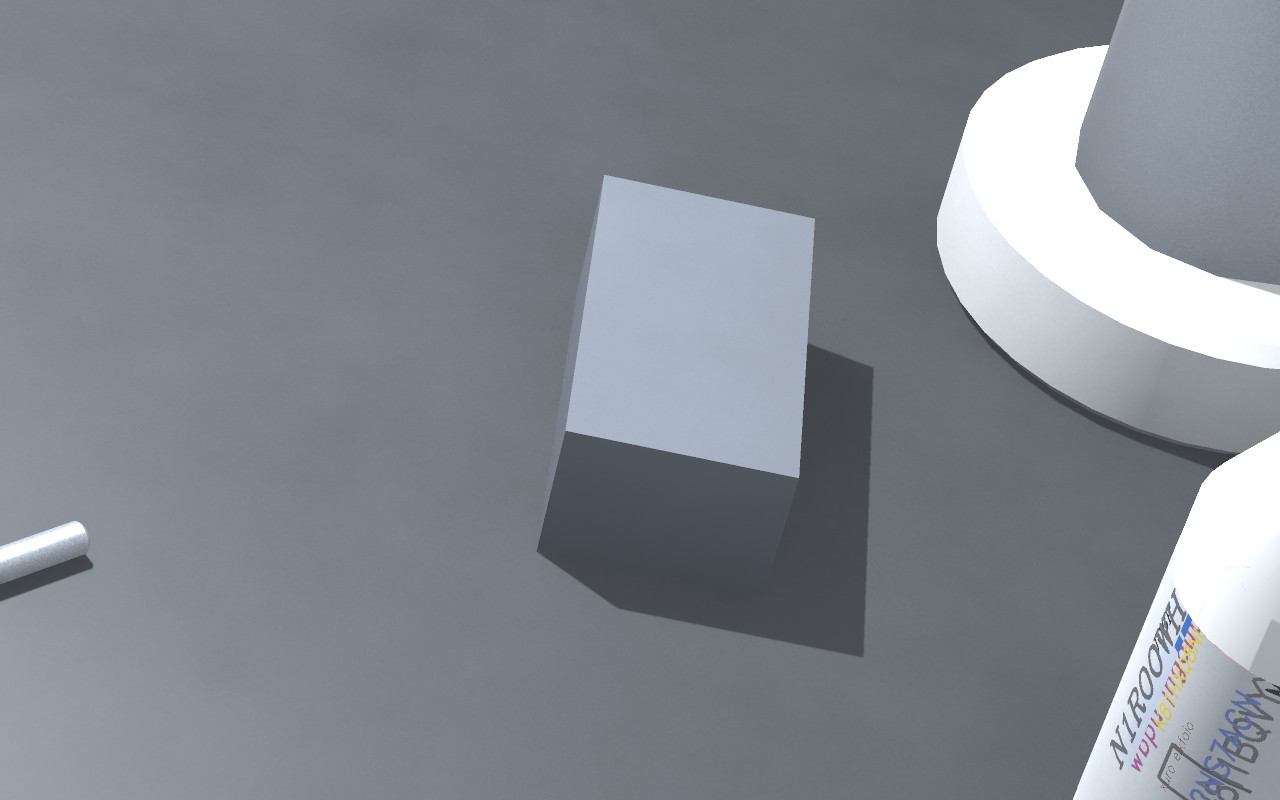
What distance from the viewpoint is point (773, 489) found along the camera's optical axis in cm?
70.4

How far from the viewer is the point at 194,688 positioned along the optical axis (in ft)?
2.192

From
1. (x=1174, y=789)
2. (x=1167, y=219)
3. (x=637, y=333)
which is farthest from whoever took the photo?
(x=1167, y=219)

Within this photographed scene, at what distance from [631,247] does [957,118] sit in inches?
6.63

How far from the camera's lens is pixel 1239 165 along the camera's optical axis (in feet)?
2.543

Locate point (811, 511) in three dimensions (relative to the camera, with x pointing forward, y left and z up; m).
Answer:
(0.750, -0.040, -0.026)

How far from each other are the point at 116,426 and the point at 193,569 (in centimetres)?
4.8

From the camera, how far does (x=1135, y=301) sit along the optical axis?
0.779 meters

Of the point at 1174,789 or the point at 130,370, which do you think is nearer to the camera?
the point at 1174,789

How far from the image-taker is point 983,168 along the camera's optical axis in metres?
0.812

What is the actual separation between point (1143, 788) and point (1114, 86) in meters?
0.221

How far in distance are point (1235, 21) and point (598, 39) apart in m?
0.199

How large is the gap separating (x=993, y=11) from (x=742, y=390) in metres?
0.256

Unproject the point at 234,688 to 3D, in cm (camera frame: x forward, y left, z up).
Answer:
(67.0, 8.4, -6.0)

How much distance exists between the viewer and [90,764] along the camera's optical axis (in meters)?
0.646

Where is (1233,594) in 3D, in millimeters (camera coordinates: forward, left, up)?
(606, -111, -37)

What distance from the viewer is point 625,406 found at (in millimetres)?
709

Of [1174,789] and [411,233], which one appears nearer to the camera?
[1174,789]

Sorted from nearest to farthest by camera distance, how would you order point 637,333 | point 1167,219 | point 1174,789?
point 1174,789, point 637,333, point 1167,219

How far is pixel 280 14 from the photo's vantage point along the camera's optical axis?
0.864m

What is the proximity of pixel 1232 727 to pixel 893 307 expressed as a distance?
22.2cm

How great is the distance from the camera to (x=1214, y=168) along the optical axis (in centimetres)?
77.8
